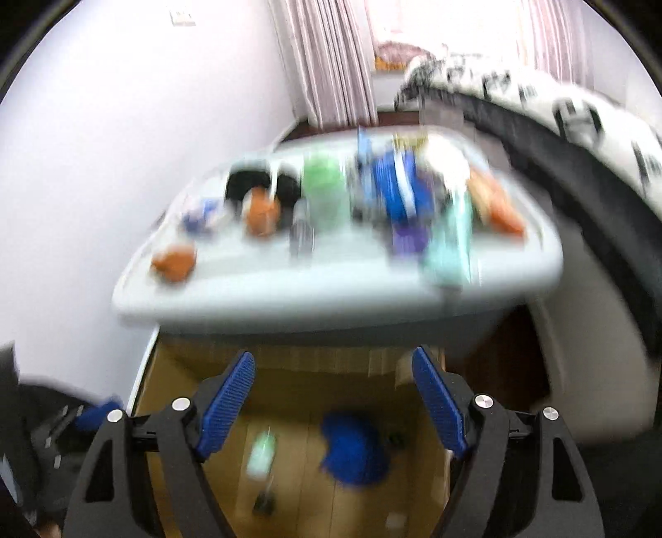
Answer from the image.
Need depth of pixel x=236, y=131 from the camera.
From the look of it, pixel x=236, y=131 is 99.9cm from the camera.
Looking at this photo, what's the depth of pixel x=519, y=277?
The estimated depth of pixel x=519, y=277 from the camera is 19.8cm.
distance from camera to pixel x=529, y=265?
Looking through the camera, pixel x=529, y=265 is about 19.8cm away.
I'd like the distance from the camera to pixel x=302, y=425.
In camera coordinates, pixel x=302, y=425 has a depth of 45.7cm.
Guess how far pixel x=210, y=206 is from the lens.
Pixel x=210, y=206 is at a depth of 34.3cm.
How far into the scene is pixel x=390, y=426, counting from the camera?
Seen from the camera, pixel x=390, y=426 lies at a depth of 41.1cm.
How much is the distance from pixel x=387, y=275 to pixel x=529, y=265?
The actual distance between pixel x=387, y=275 and pixel x=529, y=265 is close to 15.0cm.
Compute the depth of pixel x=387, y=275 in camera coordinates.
Seen from the camera, pixel x=387, y=275 lies at a depth of 22.2cm.
